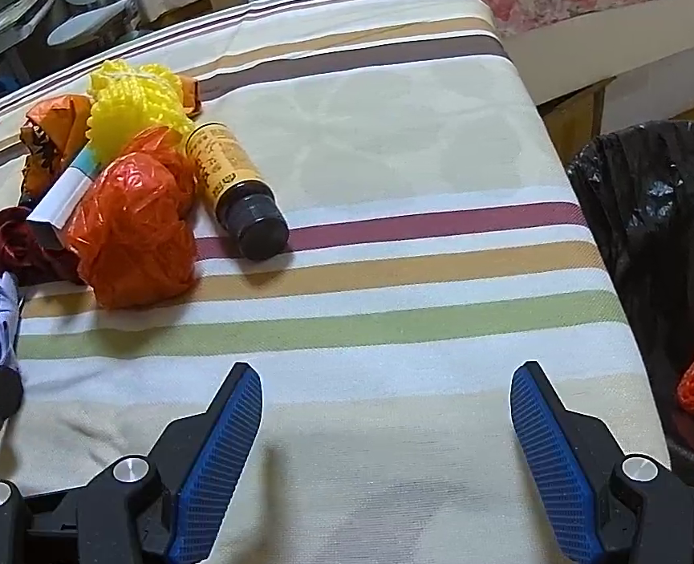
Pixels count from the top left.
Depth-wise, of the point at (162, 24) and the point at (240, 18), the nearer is the point at (240, 18).
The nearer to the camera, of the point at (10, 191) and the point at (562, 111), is the point at (10, 191).
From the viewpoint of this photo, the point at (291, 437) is 13 cm away.
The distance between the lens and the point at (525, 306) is 14 cm.
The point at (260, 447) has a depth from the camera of 13 cm.
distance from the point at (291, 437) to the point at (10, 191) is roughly 28 cm
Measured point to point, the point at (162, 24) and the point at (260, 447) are 297 cm apart.
